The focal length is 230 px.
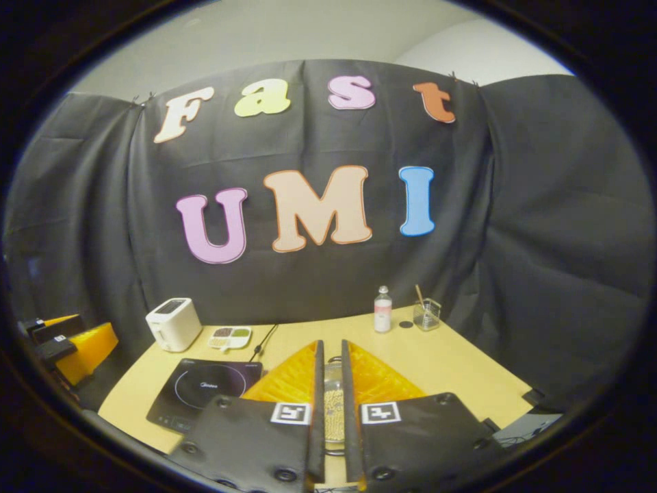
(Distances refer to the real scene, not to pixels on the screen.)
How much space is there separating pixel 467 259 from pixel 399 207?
46.1 centimetres

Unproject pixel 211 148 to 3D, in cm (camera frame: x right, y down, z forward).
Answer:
(-43.2, -41.5, 65.5)

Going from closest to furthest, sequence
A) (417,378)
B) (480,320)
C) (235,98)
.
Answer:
1. (417,378)
2. (235,98)
3. (480,320)

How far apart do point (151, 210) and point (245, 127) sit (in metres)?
0.51

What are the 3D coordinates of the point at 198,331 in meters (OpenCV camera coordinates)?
(-0.529, 0.385, 0.717)

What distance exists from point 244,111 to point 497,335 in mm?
1588

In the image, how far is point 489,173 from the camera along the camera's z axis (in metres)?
0.76

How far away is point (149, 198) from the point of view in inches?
25.08

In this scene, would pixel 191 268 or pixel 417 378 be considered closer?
pixel 417 378

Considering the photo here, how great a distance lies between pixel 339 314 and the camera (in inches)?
34.32

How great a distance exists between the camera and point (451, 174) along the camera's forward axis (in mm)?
786

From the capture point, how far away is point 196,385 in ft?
1.22

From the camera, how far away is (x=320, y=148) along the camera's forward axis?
0.71 m

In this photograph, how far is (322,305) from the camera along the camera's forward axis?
0.85 metres

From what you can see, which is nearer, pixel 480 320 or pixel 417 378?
pixel 417 378

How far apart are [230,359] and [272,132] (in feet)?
2.94

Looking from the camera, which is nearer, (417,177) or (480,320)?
(417,177)

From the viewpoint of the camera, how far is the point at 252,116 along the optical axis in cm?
65.0

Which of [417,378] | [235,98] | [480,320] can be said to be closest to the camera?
[417,378]

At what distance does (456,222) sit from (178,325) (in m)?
1.17

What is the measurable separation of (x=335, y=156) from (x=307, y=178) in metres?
0.14

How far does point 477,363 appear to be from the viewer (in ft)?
1.46

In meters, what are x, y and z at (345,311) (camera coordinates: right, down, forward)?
(0.069, 0.307, 0.871)
